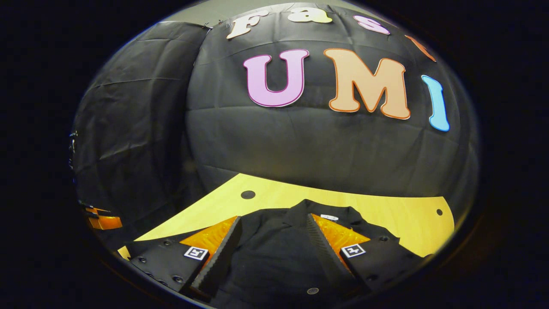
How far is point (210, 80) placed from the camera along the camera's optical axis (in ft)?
1.82

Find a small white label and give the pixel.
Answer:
[329, 217]

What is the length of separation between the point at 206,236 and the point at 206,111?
2.428ft

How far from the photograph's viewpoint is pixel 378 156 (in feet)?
1.41

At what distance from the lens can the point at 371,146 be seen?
431 mm

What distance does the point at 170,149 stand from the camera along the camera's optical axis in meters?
0.66

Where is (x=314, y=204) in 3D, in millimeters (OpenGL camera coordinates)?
(133, -129, -414)

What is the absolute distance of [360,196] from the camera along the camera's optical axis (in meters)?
0.45

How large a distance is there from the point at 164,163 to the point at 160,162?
0.105ft

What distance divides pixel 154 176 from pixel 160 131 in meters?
0.28

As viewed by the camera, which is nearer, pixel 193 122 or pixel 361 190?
pixel 361 190

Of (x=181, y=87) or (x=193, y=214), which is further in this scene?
(x=181, y=87)

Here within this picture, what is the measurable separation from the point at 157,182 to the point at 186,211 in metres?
0.44

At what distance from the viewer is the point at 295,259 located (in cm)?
23.2

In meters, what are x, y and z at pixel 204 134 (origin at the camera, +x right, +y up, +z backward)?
(-0.377, 0.213, -0.712)

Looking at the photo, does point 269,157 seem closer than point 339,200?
No

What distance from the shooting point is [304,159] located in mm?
567

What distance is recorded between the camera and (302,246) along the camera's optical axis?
0.27 metres
